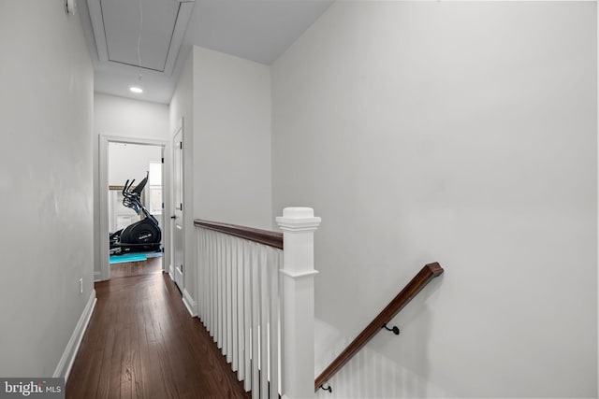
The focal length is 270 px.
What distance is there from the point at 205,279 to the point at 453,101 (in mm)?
2305

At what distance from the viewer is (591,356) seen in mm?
1037

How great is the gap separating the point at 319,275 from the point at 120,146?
7071 millimetres

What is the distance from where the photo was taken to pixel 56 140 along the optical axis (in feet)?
5.60

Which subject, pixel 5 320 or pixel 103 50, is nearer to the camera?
pixel 5 320

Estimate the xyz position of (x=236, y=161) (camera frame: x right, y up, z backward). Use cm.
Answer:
(-71, 43, -305)

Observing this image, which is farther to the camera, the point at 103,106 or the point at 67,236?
the point at 103,106

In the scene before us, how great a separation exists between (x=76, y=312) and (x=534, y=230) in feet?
10.3

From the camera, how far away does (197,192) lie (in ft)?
9.18

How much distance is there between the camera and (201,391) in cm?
165

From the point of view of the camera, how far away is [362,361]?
202 cm

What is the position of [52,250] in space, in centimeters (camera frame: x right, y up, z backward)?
(-149, -31, -164)

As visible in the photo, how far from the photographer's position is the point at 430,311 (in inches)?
61.9

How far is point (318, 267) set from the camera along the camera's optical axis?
8.34 ft

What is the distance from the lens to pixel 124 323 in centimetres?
256

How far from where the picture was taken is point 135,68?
329 cm

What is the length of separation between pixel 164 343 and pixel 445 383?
2044mm

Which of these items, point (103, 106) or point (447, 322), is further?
point (103, 106)

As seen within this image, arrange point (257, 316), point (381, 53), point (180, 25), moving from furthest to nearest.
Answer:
point (180, 25), point (381, 53), point (257, 316)

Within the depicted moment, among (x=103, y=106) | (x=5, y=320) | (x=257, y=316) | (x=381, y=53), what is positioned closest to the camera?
(x=5, y=320)

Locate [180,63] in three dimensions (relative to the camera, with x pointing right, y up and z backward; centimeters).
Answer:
(-141, 161, -319)

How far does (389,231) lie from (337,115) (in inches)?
41.9

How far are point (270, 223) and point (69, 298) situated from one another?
189cm
